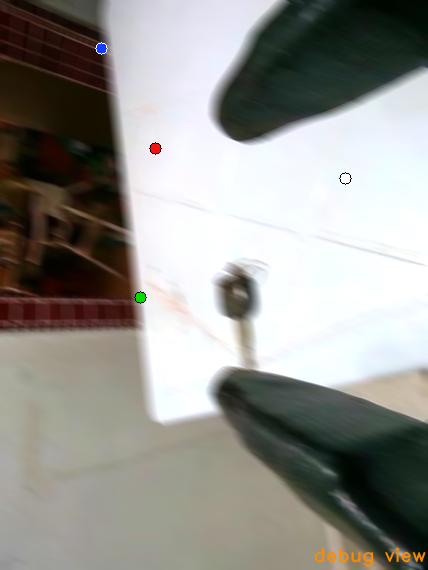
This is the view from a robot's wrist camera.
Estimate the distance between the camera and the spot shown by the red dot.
approximately 18.3 in
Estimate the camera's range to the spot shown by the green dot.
approximately 19.1 in
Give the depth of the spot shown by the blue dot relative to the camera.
approximately 43.7 in
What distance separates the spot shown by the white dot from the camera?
approximately 8.6 in
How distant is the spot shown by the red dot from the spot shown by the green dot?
approximately 7.8 in
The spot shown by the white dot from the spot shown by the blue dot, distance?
approximately 47.0 in
